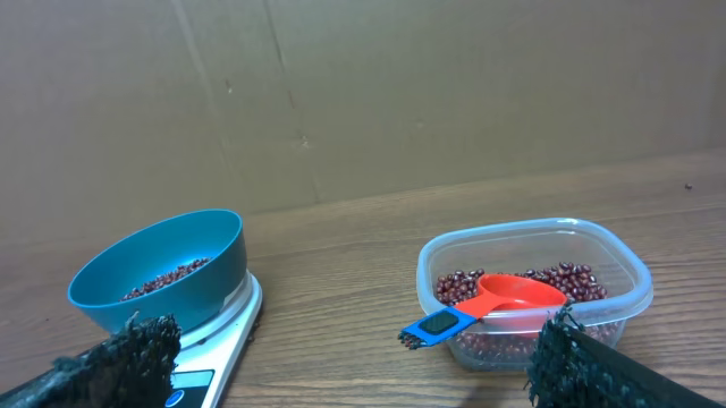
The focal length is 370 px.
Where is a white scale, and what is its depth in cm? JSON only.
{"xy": [212, 345], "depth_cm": 34.8}
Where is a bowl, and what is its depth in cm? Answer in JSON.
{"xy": [200, 234], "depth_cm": 44.5}
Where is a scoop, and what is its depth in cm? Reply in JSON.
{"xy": [507, 292], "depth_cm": 28.2}
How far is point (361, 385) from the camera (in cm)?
30.1
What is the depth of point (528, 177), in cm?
58.3
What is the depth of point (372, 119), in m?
0.588
